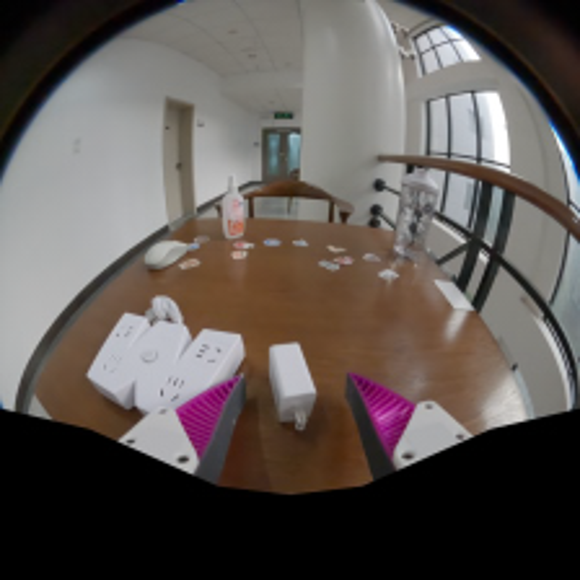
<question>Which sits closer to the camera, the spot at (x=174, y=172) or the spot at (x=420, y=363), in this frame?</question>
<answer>the spot at (x=420, y=363)</answer>
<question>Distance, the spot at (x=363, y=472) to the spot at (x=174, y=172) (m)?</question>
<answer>around 4.08 m</answer>
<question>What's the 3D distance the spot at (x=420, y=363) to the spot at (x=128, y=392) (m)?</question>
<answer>around 0.31 m</answer>
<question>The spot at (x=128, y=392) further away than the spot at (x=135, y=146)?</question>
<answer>no</answer>
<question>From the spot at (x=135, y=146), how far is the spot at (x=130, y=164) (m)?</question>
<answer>around 0.25 m</answer>
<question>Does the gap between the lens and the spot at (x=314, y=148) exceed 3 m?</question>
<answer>no</answer>
